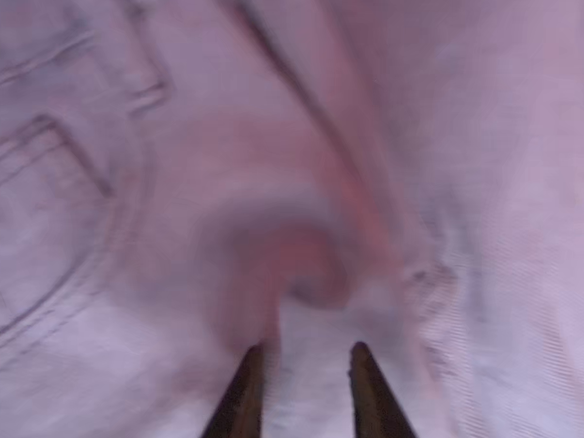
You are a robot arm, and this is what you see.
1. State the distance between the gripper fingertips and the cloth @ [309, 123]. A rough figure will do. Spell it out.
seventy-four millimetres
